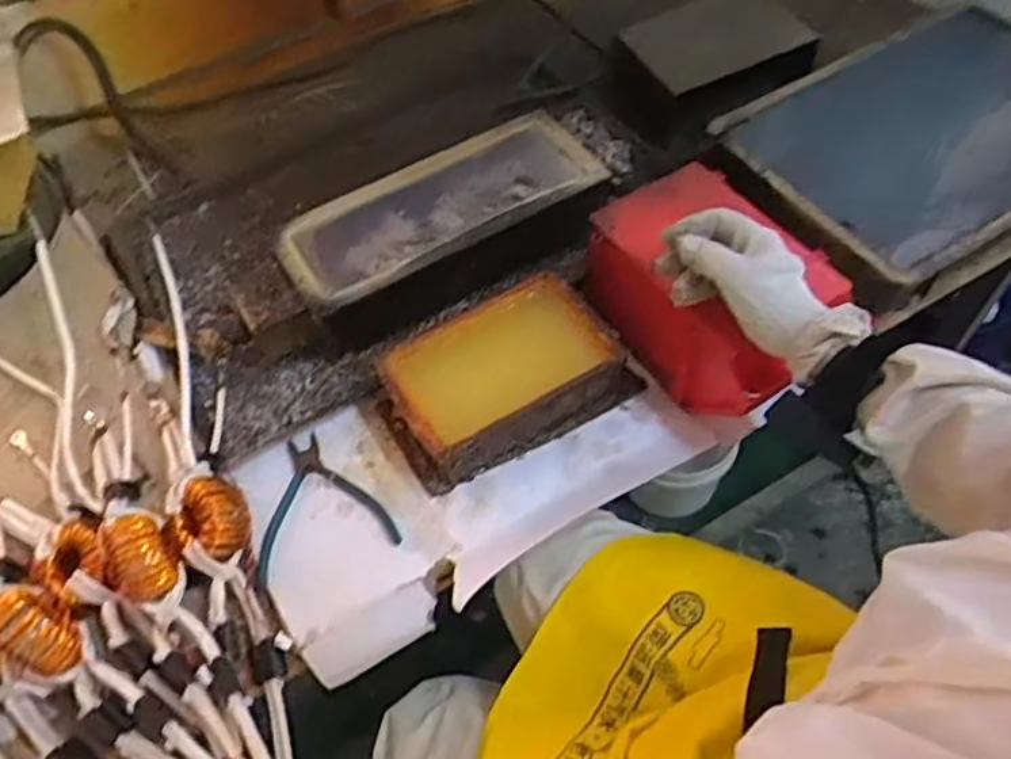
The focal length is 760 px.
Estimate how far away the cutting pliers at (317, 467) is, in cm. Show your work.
Opposite edges: (254, 575), (398, 528)
Physical size across the line of sight ≈ 13.8 cm
Apparent size = √((398 - 254)² + (575 - 528)²) = 151 px
Depth = focal length · physical size / apparent size = 760 · 13.8 / 151 = 69.5 cm
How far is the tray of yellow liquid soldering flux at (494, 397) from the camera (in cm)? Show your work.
Opposite edges: (391, 435), (606, 325)
Physical size across the line of sight ≈ 23.0 cm
Apparent size = √((606 - 391)² + (435 - 325)²) = 242 px
Depth = focal length · physical size / apparent size = 760 · 23.0 / 242 = 72.2 cm
